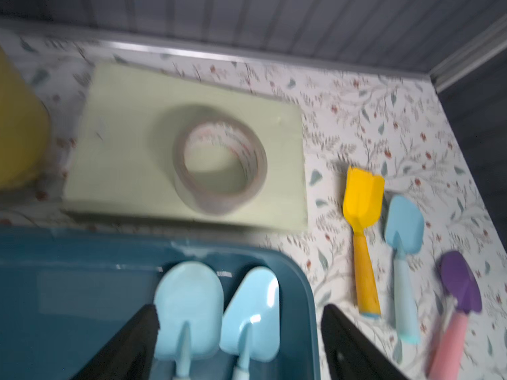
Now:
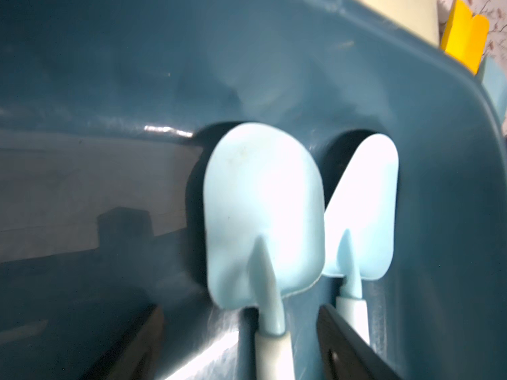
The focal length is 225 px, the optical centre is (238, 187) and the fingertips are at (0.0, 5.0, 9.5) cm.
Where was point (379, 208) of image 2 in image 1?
[267, 312]
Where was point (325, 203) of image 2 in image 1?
[224, 307]
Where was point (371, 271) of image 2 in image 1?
[261, 355]
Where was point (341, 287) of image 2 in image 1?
[237, 361]
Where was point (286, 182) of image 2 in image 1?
[203, 293]
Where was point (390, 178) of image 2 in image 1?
[273, 295]
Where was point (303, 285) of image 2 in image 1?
[206, 353]
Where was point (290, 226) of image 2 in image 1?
[204, 318]
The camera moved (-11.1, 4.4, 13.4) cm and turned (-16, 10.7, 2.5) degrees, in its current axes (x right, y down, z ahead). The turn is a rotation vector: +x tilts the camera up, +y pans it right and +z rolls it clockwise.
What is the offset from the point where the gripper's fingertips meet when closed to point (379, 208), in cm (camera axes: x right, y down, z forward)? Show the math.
Same point in image 1: (267, 312)
Lens distortion: small
Without the rotation = (267, 312) rotated by (16, -10.7, -2.5) degrees = (227, 238)
Shift in x = 227 − 379 = -152 px
Pixels from centre = 227 − 238 = -11 px
Depth = (focal length × move right − pixels from centre × move ahead) ÷ shift = (225 × (-11.1) − (-11) × 13.4) ÷ (-152) = (-2497.5 − (-147.4)) ÷ (-152) = -2350.1 ÷ (-152) = 15.5 cm
Right of the camera ≈ 9.8 cm
Down from the camera ≈ 1.3 cm
Offset = (right, down, depth) − fingertips = (9.8, 1.3, 15.5) − (0.0, 5.0, 9.5) = (9.8, -3.7, 6.0) cm
Would closing now pinch that exact spot? no
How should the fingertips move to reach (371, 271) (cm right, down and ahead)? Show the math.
Same point in image 1: (261, 355)
Lens distortion: small
Without the rotation = (261, 355) rotated by (16, -10.7, -2.5) degrees = (223, 272)
Shift in x = 223 − 371 = -148 px
Pixels from centre = 223 − 238 = -15 px
Depth = (focal length × move right − pixels from centre × move ahead) ÷ shift = (225 × (-11.1) − (-15) × 13.4) ÷ (-148) = (-2497.5 − (-201)) ÷ (-148) = -2296.5 ÷ (-148) = 15.5 cm
Right of the camera ≈ 9.2 cm
Down from the camera ≈ 5.5 cm
Offset = (right, down, depth) − fingertips = (9.2, 5.5, 15.5) − (0.0, 5.0, 9.5) = (9.2, 0.5, 6.0) cm
Would closing now pinch that exact spot? no
